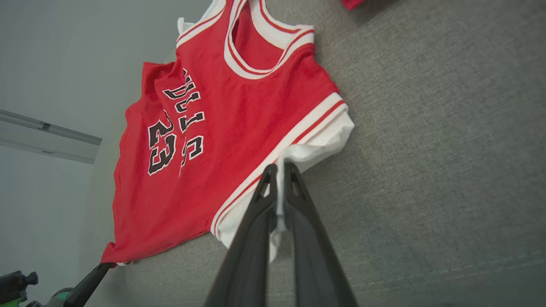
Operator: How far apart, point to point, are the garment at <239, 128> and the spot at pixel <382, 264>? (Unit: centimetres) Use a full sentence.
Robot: The real-world distance between the garment at <239, 128> and the spot at pixel <382, 264> is approximately 16.1 centimetres.
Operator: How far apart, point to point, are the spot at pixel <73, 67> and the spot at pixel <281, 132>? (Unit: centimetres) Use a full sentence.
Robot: The real-world distance between the spot at pixel <73, 67> and the spot at pixel <281, 132> is approximately 86.2 centimetres.
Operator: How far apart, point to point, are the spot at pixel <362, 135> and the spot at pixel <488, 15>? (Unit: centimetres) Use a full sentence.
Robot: The real-world distance between the spot at pixel <362, 135> and the spot at pixel <488, 15> is approximately 10.6 centimetres.
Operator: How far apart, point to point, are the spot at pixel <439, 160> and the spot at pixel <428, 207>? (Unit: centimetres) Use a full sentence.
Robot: The real-world distance between the spot at pixel <439, 160> and the spot at pixel <428, 207> is approximately 2.9 centimetres.
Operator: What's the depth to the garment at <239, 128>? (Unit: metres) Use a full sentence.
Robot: From the lens, the garment at <239, 128> is about 0.210 metres away.
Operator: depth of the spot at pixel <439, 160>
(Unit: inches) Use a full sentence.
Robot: The camera sees the spot at pixel <439, 160> at a depth of 5.0 inches.
